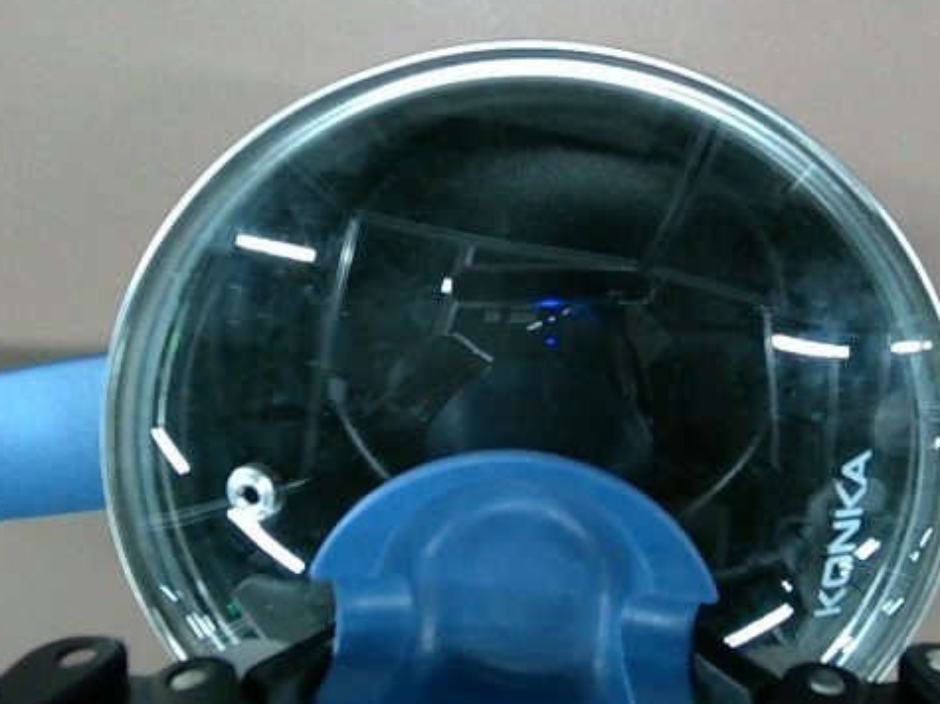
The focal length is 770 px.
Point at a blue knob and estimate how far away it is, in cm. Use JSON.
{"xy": [511, 576], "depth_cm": 12.4}
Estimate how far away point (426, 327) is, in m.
0.160
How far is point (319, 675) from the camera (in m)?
0.111
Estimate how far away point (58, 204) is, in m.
0.235
